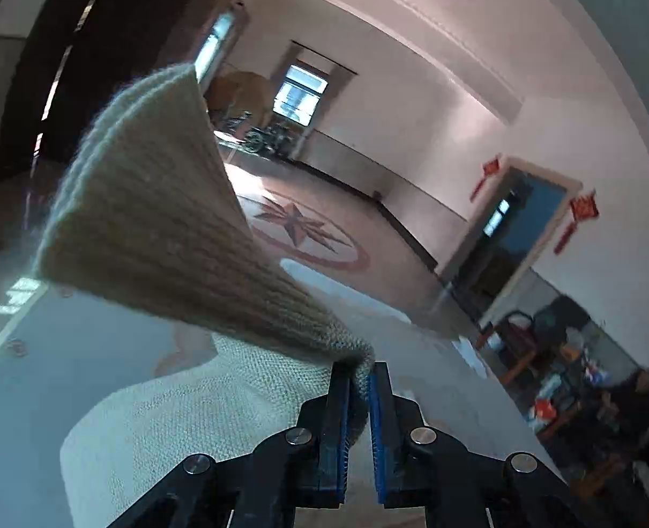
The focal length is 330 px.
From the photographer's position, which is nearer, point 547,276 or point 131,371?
point 131,371

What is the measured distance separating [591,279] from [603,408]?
1.56 m

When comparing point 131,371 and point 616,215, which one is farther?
point 616,215

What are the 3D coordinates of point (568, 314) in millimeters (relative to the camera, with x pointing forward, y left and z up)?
(2824, -2614, -508)

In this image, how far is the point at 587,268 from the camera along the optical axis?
287.0 cm

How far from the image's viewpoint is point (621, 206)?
8.404 ft

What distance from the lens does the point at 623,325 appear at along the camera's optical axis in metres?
2.23

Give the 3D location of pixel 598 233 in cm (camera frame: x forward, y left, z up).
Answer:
(281.3, -311.5, 41.1)

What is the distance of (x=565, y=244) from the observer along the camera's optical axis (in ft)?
10.61

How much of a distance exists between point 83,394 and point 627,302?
151.94 inches

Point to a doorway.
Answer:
(516,227)

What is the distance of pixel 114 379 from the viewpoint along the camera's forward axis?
289mm

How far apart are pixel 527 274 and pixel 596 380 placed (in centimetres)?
177.0

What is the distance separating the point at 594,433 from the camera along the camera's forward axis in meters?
1.74

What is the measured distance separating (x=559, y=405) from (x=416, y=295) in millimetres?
1949

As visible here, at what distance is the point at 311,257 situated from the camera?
2995 millimetres

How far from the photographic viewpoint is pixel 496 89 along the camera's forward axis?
4.12 meters
